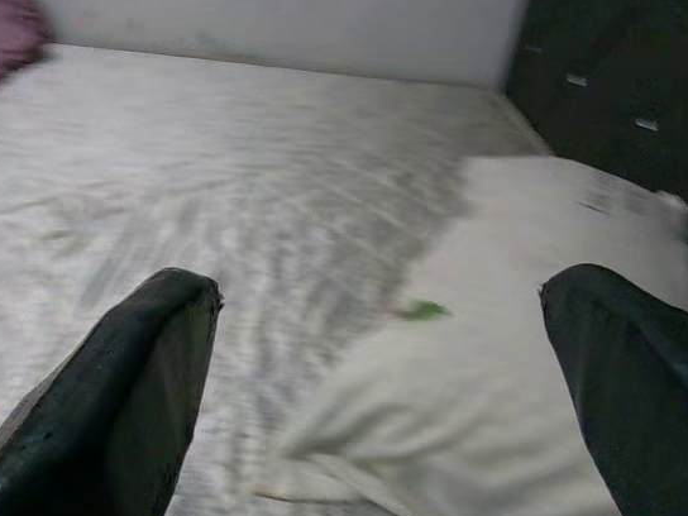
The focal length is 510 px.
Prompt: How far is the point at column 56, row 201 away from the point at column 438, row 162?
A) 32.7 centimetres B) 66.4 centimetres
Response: B

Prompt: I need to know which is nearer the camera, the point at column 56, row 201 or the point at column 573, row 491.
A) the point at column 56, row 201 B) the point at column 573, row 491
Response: B

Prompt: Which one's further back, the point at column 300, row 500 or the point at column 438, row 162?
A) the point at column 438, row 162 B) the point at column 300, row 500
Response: A

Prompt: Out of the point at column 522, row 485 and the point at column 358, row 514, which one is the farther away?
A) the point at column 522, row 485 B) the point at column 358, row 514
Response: B

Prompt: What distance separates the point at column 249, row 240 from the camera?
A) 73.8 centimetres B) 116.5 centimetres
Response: A

